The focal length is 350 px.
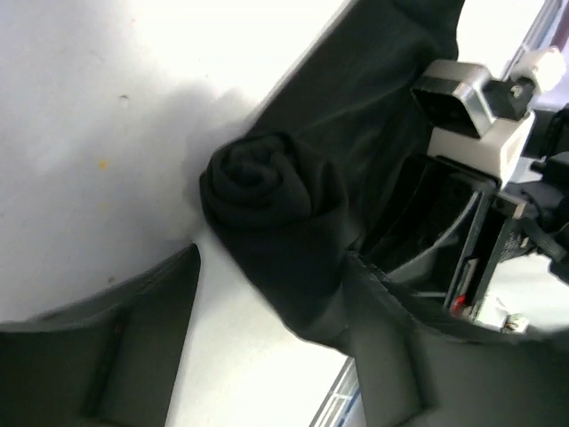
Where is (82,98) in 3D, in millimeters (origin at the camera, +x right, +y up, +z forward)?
(-59, 34, 100)

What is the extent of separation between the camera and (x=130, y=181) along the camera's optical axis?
0.120m

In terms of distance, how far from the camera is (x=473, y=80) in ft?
0.615

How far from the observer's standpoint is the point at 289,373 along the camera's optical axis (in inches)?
10.36

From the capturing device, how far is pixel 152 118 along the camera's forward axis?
0.388 feet

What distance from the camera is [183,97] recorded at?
0.125 meters

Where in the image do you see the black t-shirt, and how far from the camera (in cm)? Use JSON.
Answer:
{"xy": [267, 191], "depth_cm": 13.8}

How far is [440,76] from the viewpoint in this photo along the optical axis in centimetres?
20.4

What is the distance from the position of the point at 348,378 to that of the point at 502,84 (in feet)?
1.010

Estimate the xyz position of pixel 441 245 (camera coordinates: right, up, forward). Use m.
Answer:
(0.097, -0.018, 0.212)

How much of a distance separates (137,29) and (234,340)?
0.157 metres

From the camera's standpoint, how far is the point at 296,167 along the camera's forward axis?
15.0 cm

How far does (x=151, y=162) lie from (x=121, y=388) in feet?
0.242

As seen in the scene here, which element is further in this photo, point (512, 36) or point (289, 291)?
point (512, 36)

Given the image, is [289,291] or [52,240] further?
[289,291]

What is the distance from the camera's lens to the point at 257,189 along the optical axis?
13.7 cm

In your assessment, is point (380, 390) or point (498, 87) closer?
point (380, 390)

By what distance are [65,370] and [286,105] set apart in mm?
134
